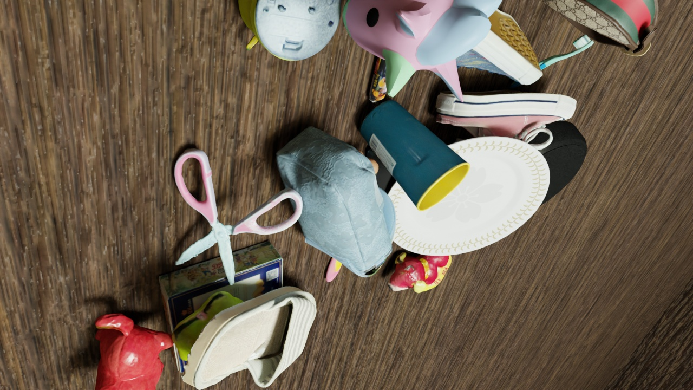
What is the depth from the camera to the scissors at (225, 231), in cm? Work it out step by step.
Opposite edges: (175, 162), (300, 216)
Real span across the view ≈ 14.5 cm
Span in the image = √((300 − 175)² + (216 − 162)²) = 136 px
Focal length ≈ 500 px
Depth = focal length × real span ÷ span in the image = 500 × 14.5 ÷ 136 = 53.3 cm
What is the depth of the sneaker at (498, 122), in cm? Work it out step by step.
Opposite edges: (435, 107), (574, 114)
Real span across the view ≈ 19.1 cm
Span in the image = √((574 − 435)² + (114 − 107)²) = 139 px
Depth = focal length × real span ÷ span in the image = 500 × 19.1 ÷ 139 = 68.7 cm
